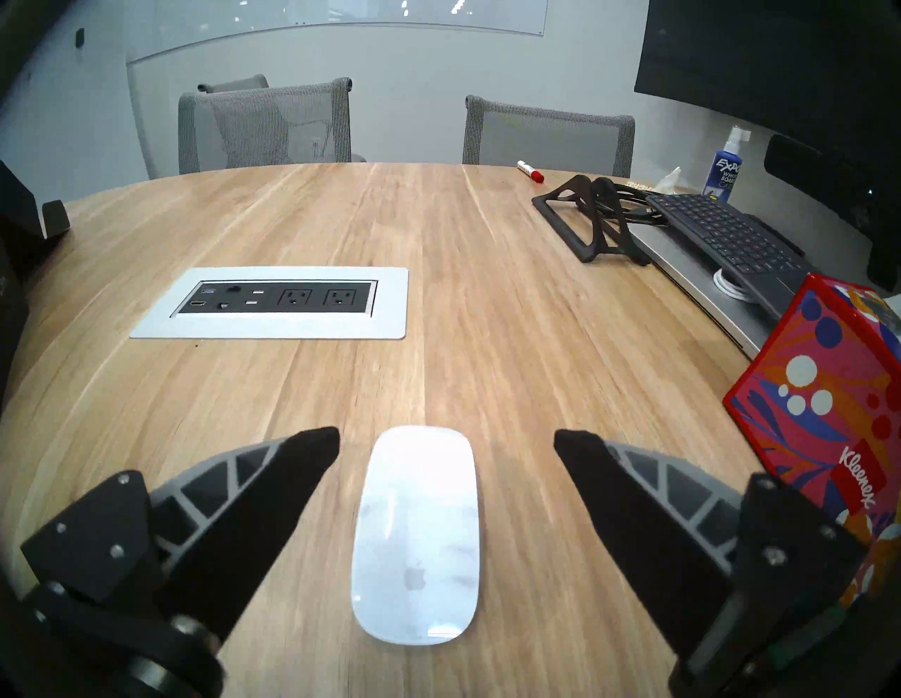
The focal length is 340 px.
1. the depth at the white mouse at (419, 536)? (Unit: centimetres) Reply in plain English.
It's roughly 14.9 centimetres from the lens.
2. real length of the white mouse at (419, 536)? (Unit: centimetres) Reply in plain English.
Roughly 10.9 centimetres.
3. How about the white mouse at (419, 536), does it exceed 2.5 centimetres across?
yes
